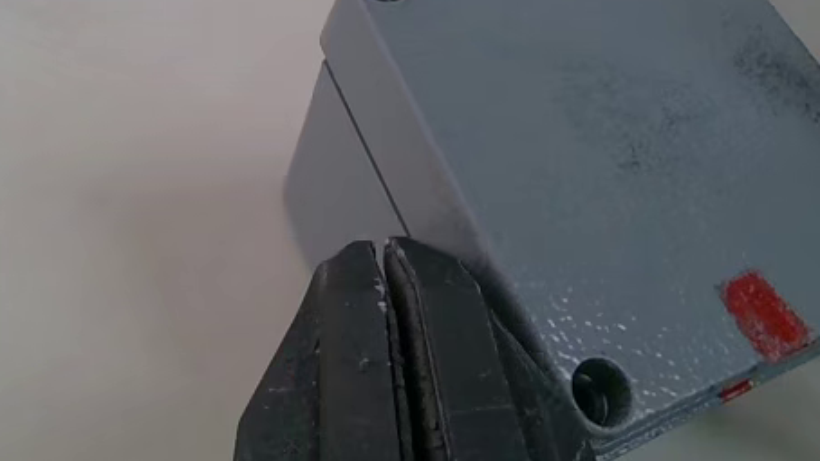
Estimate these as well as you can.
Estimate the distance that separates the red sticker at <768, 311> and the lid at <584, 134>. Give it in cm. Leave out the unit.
3.4
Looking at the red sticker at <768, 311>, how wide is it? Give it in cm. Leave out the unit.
1.2
